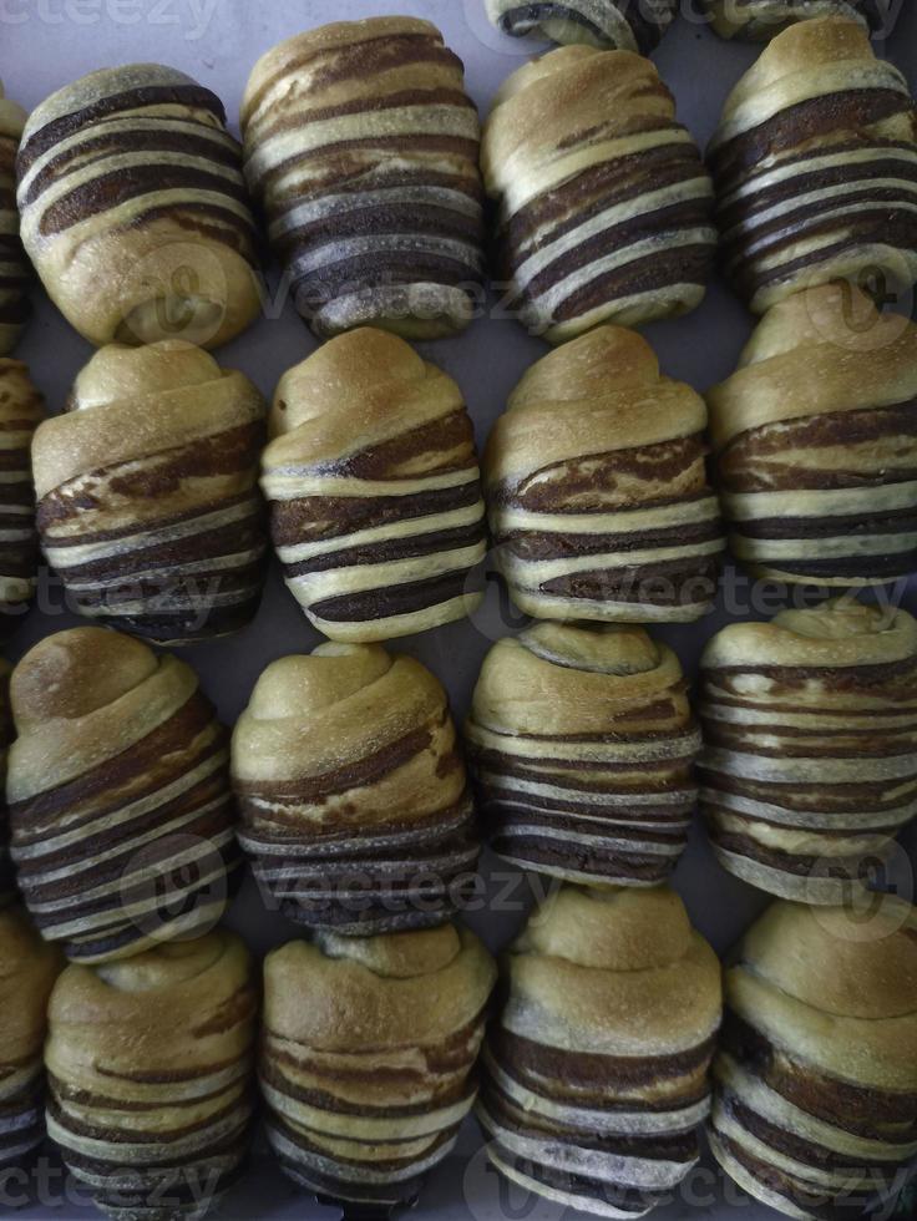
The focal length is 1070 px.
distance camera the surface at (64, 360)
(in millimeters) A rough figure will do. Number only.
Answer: 368
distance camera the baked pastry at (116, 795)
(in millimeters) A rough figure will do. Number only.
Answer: 321
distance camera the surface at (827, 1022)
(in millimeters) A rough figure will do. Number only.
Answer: 333
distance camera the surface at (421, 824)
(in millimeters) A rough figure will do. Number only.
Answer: 326
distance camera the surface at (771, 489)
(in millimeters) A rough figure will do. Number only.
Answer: 335
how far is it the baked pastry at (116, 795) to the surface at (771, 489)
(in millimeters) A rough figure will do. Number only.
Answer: 222
